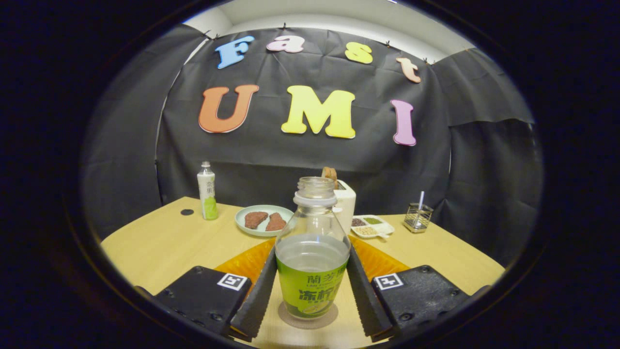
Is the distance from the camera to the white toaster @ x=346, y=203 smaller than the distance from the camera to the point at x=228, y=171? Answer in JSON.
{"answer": true}
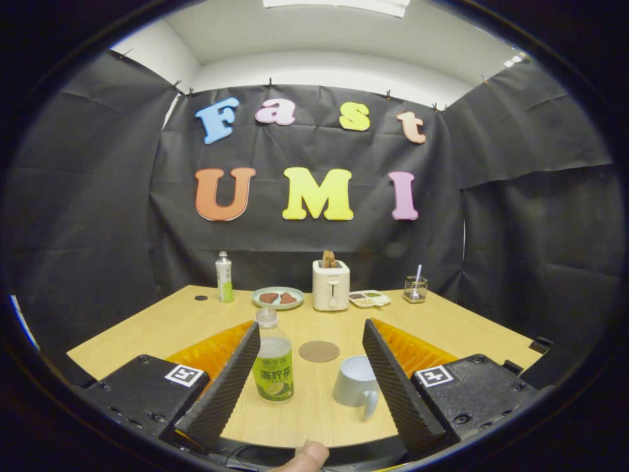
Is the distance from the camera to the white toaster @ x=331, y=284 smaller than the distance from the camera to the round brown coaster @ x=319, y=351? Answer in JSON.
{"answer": false}
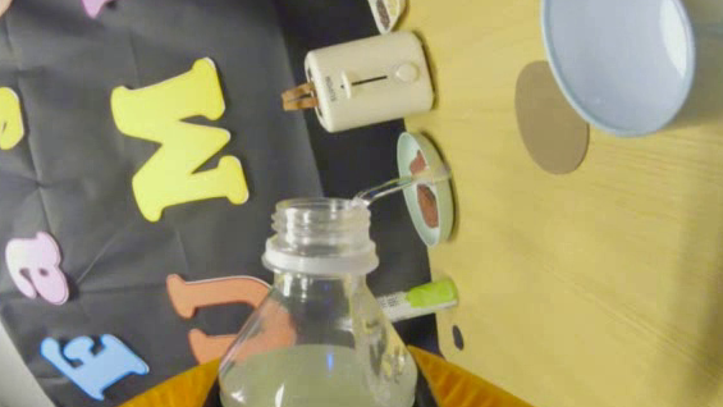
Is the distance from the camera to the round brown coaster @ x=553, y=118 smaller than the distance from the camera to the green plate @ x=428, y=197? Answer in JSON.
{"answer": true}
